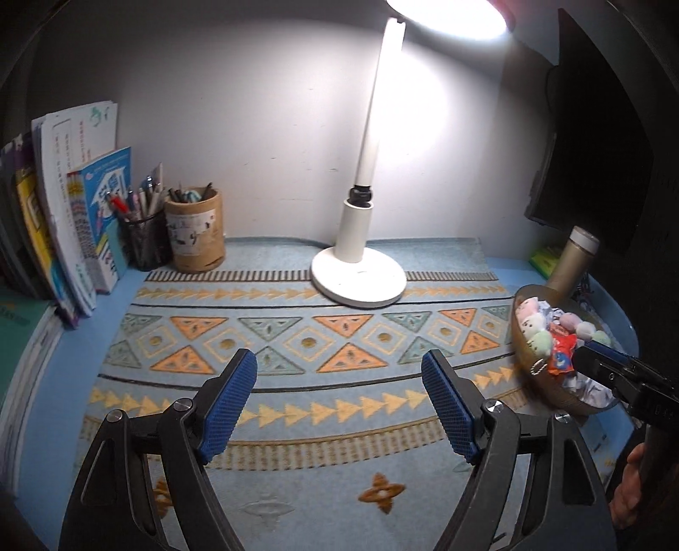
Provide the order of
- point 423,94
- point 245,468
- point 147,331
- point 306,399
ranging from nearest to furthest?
point 245,468 → point 306,399 → point 147,331 → point 423,94

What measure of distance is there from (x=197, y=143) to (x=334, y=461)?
0.479 metres

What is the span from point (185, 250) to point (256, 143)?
20.6 cm

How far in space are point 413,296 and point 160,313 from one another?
393mm

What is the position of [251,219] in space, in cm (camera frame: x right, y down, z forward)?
(-15.5, -11.6, 44.8)

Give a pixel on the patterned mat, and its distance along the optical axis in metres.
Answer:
[297,339], 0.317 metres

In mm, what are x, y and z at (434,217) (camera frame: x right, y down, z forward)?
(205, -138, 510)

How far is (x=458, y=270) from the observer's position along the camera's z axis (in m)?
0.515

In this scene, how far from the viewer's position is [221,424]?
0.072 meters

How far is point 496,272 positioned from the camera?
54.0 centimetres

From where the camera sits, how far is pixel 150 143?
0.314m

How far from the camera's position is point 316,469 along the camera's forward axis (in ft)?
0.629

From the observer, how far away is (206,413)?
0.219ft

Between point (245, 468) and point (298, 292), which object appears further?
point (298, 292)

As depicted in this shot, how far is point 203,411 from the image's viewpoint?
0.222 feet

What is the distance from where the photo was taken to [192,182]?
37.9cm

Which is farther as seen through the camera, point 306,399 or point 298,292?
point 298,292

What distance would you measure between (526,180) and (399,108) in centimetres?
37.6
